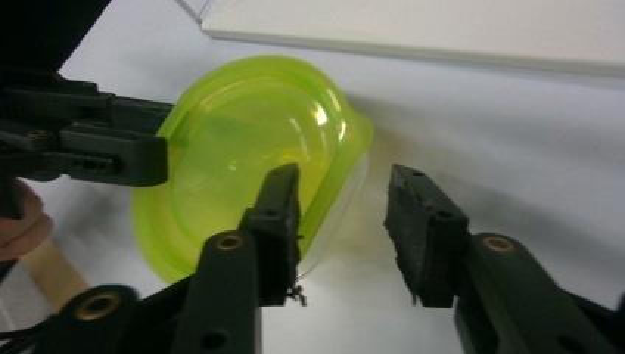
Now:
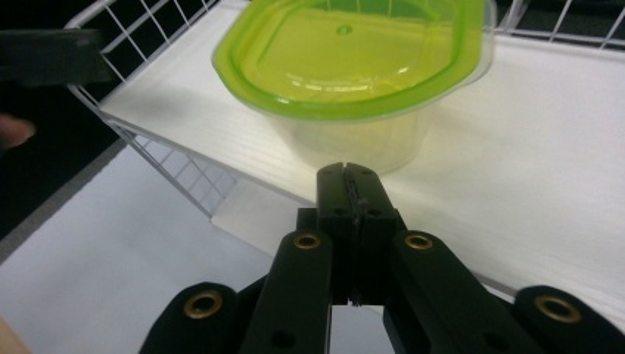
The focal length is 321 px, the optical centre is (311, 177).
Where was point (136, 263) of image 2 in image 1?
hidden
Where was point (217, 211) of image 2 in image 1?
[208, 14]
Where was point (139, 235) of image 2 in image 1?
[125, 77]
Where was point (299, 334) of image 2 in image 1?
on the gripper
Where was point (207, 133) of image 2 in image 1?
out of view
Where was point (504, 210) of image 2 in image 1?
out of view
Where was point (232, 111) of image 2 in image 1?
out of view
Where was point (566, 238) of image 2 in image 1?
out of view
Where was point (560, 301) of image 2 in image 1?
on the gripper
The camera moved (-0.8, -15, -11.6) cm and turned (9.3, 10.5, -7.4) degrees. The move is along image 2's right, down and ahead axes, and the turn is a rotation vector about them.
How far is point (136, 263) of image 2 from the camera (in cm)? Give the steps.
In image 1: hidden, so can't triangulate
Estimated depth ≈ 38.6 cm
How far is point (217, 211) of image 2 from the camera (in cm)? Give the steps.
In image 1: (208, 14)
Lens distortion: small
Without the rotation = (208, 14) rotated by (-9.3, -10.5, 7.4) degrees = (168, 51)
Disparity in y = 51 - 211 = -160 px
Pixels from centre = 51 - 177 = -126 px
Depth = (focal length × move down - pixels from centre × move ahead) / disparity = (321 × (-15) - (-126) × (-11.6)) / (-160) = (-4815 - 1461.6) / (-160) = -6276.6 / (-160) = 39.2 cm
